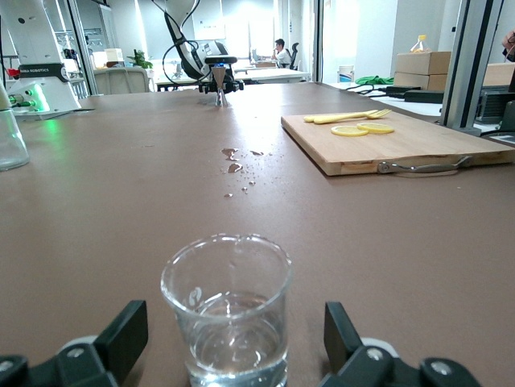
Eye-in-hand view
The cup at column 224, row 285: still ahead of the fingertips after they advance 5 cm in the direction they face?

No.

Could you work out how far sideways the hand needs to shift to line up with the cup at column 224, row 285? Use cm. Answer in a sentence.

Centering the tool tip on the cup at column 224, row 285 calls for a sideways translation of 1 cm to the left.

